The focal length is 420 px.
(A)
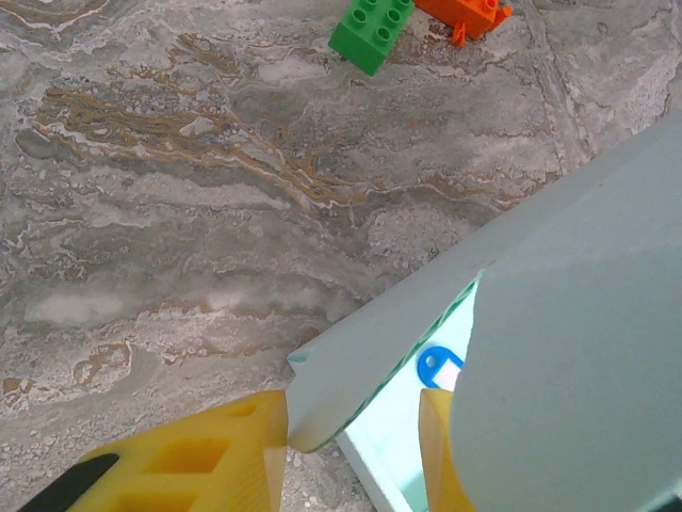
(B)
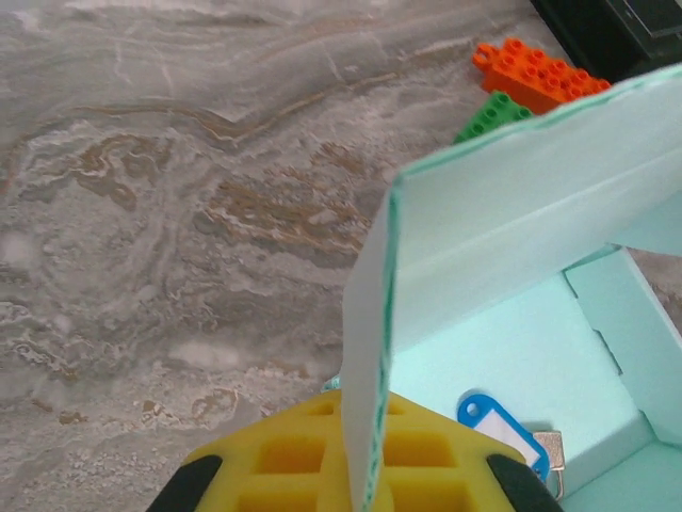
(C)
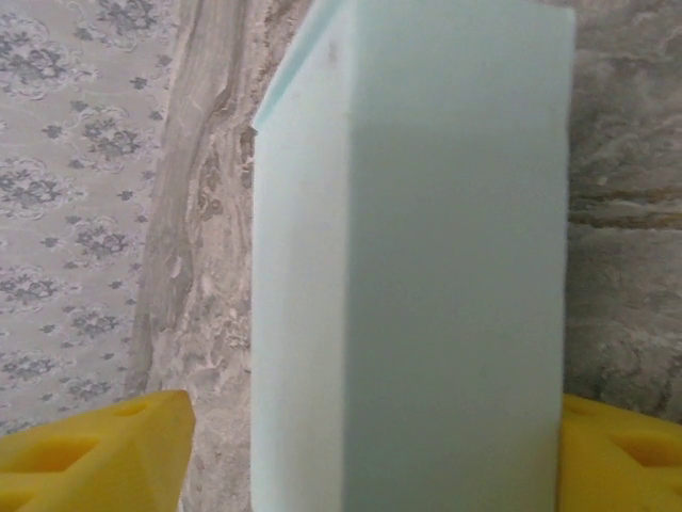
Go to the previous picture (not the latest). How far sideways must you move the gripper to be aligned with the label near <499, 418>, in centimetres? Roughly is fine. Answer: right 7
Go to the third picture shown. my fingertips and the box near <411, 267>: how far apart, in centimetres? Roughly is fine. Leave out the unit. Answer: 5
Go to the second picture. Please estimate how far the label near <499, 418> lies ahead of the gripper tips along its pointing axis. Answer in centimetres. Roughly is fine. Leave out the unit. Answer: 8
